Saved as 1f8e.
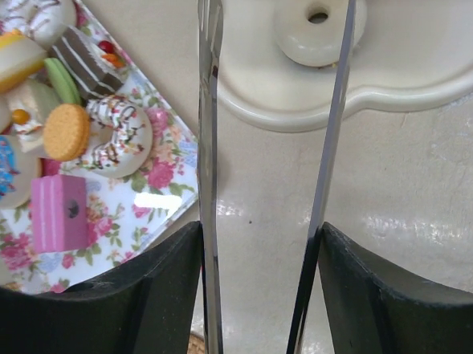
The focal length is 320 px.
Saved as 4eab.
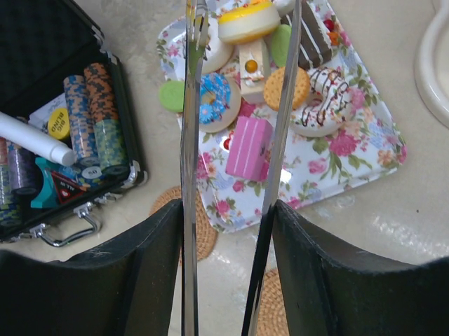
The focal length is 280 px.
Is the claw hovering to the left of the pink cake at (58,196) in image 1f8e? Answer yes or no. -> no
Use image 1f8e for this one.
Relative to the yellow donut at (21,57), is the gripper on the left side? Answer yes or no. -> no
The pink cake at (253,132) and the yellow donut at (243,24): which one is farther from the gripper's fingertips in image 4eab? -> yellow donut
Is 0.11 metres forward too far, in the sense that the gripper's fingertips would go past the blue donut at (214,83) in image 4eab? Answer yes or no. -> no
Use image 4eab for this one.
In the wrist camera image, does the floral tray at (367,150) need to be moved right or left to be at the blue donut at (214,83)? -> left
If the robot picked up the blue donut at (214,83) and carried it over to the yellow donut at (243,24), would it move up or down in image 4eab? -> up
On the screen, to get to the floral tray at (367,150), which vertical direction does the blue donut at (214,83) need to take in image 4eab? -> down
